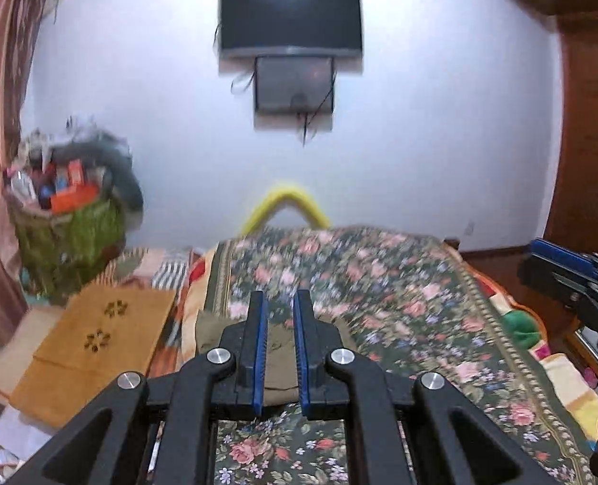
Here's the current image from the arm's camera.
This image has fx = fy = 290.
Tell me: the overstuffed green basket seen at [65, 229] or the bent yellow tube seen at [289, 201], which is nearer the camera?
The overstuffed green basket is nearer.
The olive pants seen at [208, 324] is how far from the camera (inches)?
About 21.3in from the camera.
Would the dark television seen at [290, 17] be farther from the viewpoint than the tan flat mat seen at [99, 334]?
Yep.
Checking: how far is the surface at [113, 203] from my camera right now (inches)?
It's 55.5in away.
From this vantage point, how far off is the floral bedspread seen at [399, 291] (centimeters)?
75.2cm, roughly.
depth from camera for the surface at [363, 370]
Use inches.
2.9in or so.
